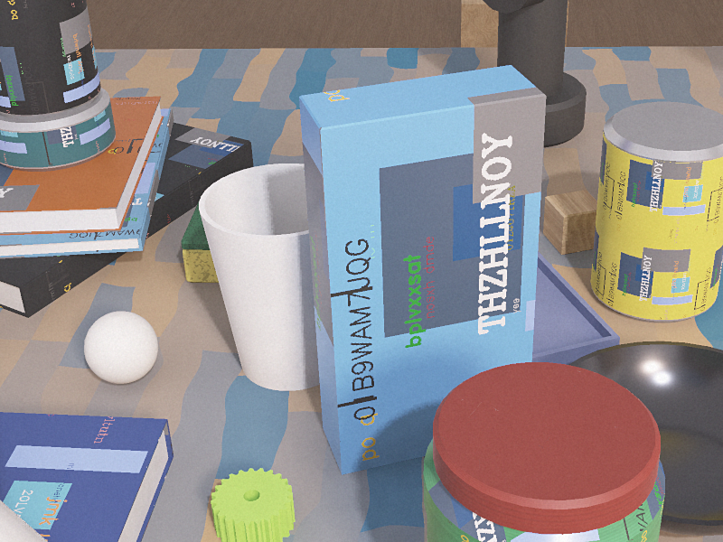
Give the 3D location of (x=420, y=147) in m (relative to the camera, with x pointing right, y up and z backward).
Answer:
(0.025, 0.051, -0.460)

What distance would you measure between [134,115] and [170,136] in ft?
0.129

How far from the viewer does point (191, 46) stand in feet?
11.940

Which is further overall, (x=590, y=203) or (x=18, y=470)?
(x=590, y=203)

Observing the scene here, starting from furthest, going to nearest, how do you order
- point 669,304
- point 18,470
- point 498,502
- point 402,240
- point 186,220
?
point 186,220
point 669,304
point 18,470
point 402,240
point 498,502

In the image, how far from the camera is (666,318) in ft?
2.078

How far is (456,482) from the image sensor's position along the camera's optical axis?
1.208ft

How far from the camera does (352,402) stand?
518 millimetres

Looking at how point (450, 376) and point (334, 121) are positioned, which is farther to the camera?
point (450, 376)

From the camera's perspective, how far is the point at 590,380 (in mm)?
404

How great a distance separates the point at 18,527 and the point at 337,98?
285 mm

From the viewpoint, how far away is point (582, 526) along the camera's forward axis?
356mm

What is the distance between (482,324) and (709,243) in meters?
0.173

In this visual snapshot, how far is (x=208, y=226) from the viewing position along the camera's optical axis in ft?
1.812

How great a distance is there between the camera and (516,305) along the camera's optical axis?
1.695 ft

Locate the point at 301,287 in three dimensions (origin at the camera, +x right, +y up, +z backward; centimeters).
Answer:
(-3.0, -0.8, -55.6)

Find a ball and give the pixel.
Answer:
(121,347)

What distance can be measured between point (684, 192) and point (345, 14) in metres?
3.380
